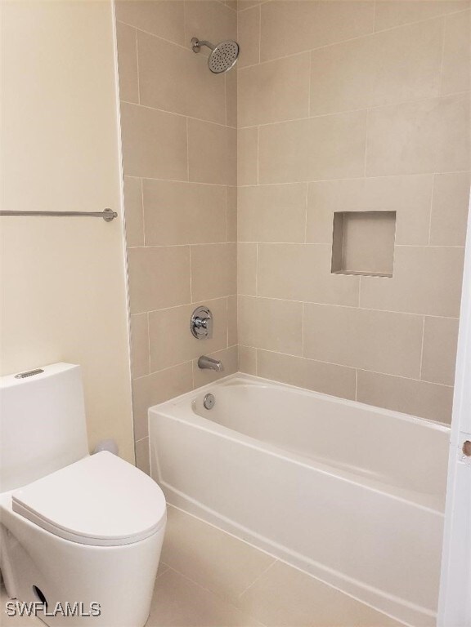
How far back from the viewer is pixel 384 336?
2.19 metres

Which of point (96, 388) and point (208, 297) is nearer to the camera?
point (96, 388)

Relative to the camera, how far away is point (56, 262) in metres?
1.79

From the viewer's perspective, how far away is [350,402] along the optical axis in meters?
2.33

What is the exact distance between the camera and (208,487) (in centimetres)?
211

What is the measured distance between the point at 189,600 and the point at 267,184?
1.94 metres

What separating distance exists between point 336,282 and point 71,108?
4.60 feet

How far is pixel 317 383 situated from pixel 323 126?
130 cm

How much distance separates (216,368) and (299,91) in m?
1.46

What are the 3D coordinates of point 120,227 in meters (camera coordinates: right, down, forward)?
(-0.50, -0.38, 2.02)

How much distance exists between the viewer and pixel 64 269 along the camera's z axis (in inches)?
72.0

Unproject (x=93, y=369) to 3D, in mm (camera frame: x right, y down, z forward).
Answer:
(-614, 242, 1992)

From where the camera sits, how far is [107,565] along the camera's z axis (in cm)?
137

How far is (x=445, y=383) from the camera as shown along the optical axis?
80.5 inches

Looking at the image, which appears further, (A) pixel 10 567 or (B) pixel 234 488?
(B) pixel 234 488

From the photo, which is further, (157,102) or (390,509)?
(157,102)

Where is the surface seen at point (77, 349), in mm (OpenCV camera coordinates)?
(-660, 148, 1919)

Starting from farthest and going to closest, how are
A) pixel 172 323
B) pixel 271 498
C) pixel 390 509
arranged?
pixel 172 323
pixel 271 498
pixel 390 509

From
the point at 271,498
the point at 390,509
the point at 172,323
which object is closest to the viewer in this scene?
the point at 390,509

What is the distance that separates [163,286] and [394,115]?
1.29m

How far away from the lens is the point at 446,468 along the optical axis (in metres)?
2.00

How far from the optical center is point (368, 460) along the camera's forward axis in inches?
88.7

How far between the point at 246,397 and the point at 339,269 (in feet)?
2.88
